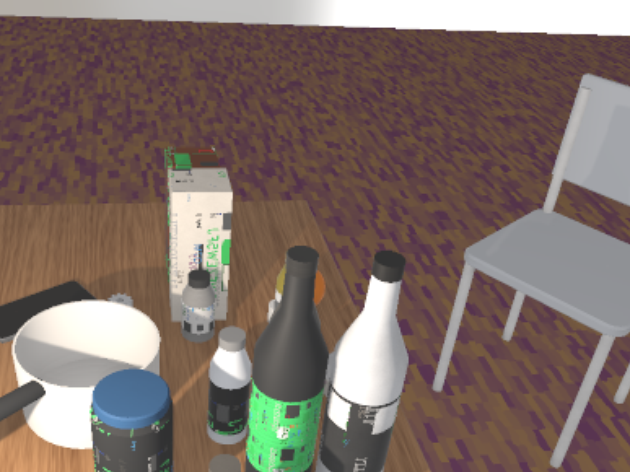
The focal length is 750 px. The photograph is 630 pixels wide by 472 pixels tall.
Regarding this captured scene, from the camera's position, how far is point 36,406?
828mm

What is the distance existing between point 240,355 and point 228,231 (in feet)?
0.78

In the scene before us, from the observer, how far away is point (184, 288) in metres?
1.02

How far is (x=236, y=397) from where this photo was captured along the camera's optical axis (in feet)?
2.77

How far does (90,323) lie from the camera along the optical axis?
0.96 m

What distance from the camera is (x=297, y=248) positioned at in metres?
0.71

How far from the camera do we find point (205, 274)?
1.02 m

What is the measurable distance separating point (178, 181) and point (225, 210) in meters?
0.07

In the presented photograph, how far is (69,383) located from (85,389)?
150 mm

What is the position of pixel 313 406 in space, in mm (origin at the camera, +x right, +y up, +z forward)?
(-2, -174, 758)

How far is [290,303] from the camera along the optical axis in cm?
70.9

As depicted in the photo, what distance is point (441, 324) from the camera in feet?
8.03

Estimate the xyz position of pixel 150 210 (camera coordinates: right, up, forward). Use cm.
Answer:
(-29.8, 4.5, 135.4)

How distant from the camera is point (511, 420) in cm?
208.2

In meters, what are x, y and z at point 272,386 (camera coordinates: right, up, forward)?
(-0.043, -0.149, 0.734)
